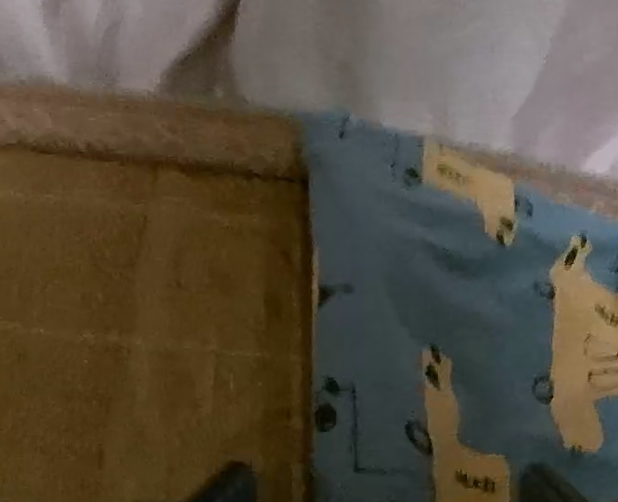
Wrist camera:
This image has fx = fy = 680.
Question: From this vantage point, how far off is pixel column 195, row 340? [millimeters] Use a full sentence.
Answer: Pixel column 195, row 340 appears at a camera distance of 212 millimetres.

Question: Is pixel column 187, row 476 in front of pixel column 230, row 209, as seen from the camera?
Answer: yes

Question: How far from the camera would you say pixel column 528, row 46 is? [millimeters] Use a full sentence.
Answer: The z-distance from the camera to pixel column 528, row 46 is 327 millimetres.

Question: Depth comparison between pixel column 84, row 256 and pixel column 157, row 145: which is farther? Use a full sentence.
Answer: Of pixel column 84, row 256 and pixel column 157, row 145, the one with the larger depth is pixel column 157, row 145.

